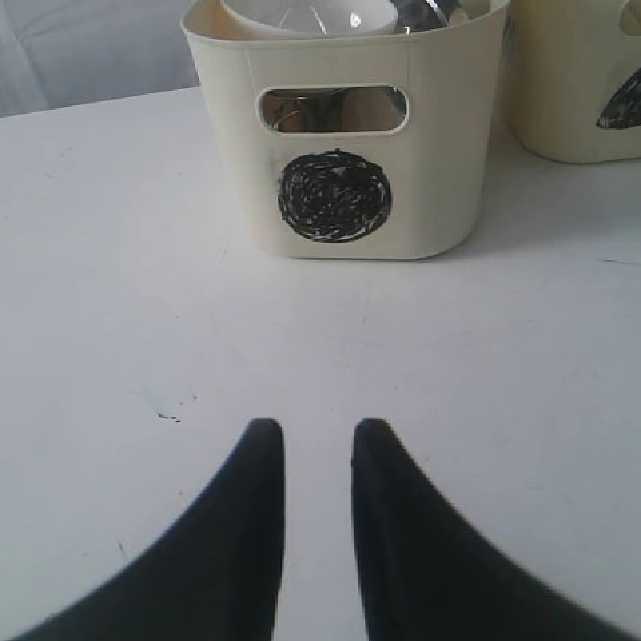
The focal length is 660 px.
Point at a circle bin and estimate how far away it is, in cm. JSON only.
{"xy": [346, 146], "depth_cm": 37.0}
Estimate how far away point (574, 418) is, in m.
0.32
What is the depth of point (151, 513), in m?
0.31
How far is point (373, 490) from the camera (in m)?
0.09
